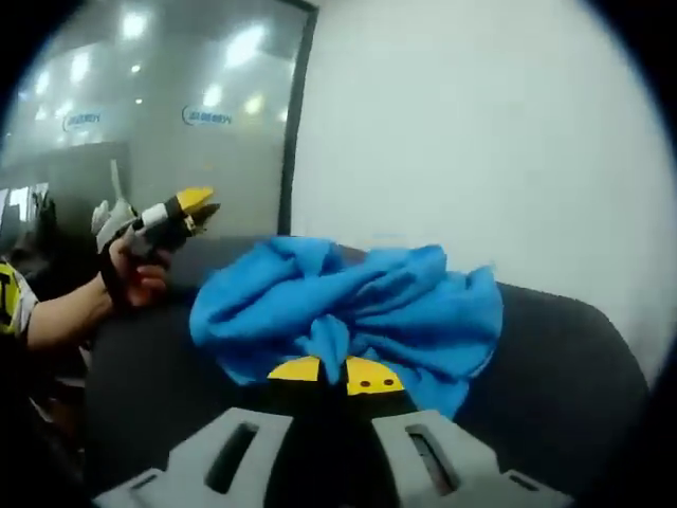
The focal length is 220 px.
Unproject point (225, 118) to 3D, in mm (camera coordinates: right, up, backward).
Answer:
(-502, 605, -778)

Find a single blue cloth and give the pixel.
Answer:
(355, 312)

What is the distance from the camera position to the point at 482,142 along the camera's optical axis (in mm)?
415

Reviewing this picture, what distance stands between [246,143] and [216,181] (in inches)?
8.97

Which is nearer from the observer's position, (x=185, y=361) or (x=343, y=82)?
(x=185, y=361)

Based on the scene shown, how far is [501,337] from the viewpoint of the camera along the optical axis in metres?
0.196

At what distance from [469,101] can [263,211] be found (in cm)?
95.7

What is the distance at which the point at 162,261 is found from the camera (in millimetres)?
232

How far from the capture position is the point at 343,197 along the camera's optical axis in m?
0.806

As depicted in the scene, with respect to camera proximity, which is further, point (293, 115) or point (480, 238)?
point (293, 115)

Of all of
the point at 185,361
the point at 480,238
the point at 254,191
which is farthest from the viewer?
the point at 254,191

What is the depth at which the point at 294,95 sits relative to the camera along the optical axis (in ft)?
3.112

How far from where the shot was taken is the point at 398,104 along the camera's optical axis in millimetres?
578

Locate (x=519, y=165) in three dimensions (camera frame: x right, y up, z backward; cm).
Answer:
(41.6, 20.0, -35.6)

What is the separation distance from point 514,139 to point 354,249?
1.994 feet

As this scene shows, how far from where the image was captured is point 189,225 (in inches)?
9.85

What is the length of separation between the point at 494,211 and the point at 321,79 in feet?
3.121

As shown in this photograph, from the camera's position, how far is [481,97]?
381 mm
